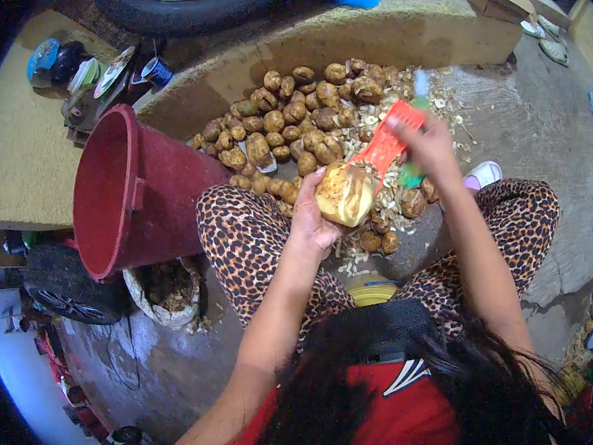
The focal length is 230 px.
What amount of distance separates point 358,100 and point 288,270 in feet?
2.013

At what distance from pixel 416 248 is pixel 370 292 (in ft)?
1.110

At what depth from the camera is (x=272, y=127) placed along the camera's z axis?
724 millimetres

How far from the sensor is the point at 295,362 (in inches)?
9.67

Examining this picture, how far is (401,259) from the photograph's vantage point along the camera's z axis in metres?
0.696

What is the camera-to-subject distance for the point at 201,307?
2.863 ft

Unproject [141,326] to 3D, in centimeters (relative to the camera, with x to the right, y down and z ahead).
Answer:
(-92.3, 60.5, 101.6)

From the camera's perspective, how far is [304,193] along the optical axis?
31.1 centimetres

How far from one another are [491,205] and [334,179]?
0.310 meters

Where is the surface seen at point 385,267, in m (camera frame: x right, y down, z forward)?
(0.295, 0.150, 0.713)

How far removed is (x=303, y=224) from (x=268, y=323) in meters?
0.149

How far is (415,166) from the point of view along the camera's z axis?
26.3cm

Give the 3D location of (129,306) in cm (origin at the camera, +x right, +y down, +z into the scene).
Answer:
(-108.1, 53.0, 110.6)

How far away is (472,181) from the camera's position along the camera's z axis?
1.787 ft

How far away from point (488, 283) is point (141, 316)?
1509 mm

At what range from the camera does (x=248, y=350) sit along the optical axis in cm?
29.5

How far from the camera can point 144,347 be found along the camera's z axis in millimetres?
1003

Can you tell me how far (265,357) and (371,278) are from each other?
0.527m
